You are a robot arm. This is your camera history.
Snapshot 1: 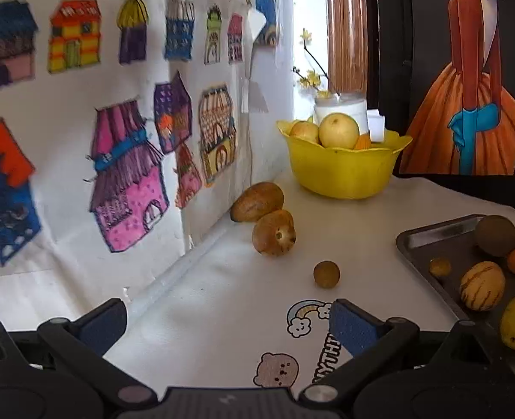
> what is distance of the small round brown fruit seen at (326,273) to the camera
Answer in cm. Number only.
30.5
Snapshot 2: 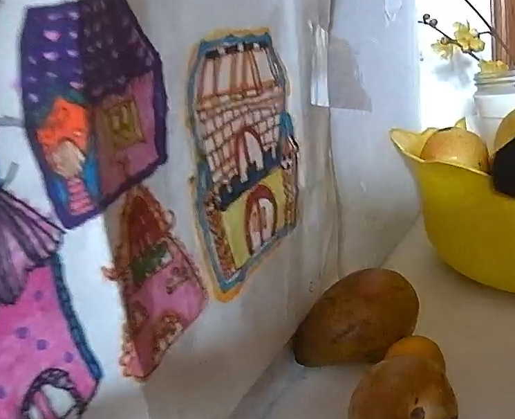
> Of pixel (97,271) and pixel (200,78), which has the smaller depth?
pixel (97,271)
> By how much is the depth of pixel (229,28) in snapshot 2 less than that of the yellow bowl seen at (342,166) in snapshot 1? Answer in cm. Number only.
23.1
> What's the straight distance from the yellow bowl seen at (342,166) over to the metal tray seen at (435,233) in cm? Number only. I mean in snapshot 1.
15.9
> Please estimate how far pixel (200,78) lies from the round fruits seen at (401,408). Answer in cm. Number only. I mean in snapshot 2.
15.1
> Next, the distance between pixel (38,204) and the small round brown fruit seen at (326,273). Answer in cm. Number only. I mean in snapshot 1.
25.6
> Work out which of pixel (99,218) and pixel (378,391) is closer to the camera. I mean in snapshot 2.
pixel (99,218)
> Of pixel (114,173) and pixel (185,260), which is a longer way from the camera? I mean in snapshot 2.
pixel (185,260)
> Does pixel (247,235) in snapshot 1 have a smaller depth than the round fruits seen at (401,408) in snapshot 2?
no
